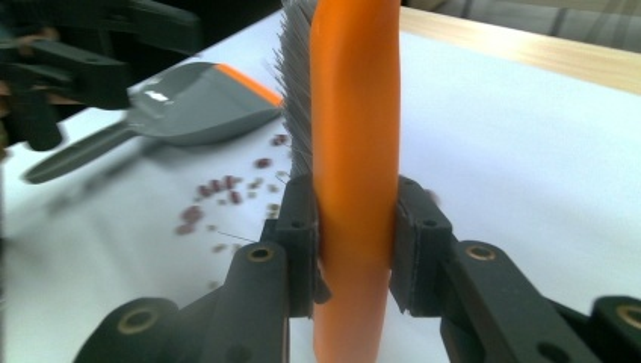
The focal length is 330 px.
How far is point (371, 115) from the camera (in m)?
0.078
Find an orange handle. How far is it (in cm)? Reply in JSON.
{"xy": [354, 26], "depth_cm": 7.1}
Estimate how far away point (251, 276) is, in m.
0.063
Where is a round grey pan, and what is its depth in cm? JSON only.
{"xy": [194, 108], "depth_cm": 40.1}
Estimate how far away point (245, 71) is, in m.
0.440
